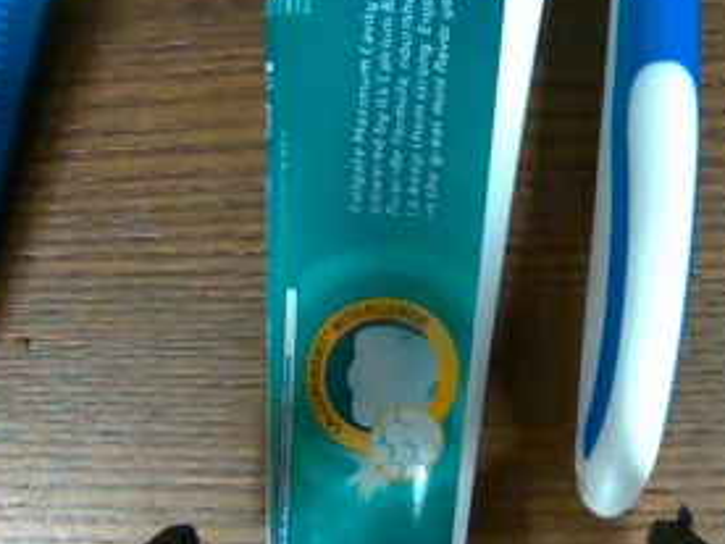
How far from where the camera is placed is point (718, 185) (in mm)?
93

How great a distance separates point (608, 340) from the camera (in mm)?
86

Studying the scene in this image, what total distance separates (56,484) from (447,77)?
72 millimetres

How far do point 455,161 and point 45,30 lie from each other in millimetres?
48

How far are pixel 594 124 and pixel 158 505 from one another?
71mm

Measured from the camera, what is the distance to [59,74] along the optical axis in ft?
0.332

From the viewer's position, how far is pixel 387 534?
0.084 m

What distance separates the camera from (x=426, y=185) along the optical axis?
0.265ft

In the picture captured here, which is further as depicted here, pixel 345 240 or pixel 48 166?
pixel 48 166

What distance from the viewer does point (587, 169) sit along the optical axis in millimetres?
95

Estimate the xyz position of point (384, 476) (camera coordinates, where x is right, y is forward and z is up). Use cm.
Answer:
(0.2, 8.3, -2.0)

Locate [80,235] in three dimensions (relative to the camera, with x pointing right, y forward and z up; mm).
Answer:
(-33, 105, 4)

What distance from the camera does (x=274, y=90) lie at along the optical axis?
0.084 metres

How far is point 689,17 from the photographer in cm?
8.1

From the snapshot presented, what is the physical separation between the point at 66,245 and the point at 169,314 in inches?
0.58

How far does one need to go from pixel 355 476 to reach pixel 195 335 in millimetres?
31

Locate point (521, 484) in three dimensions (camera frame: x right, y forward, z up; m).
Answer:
(0.019, 0.103, -0.026)

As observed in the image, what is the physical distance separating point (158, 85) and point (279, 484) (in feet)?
0.154

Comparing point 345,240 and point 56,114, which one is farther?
point 56,114

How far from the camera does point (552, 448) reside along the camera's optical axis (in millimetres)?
101

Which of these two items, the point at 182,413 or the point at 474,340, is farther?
the point at 182,413
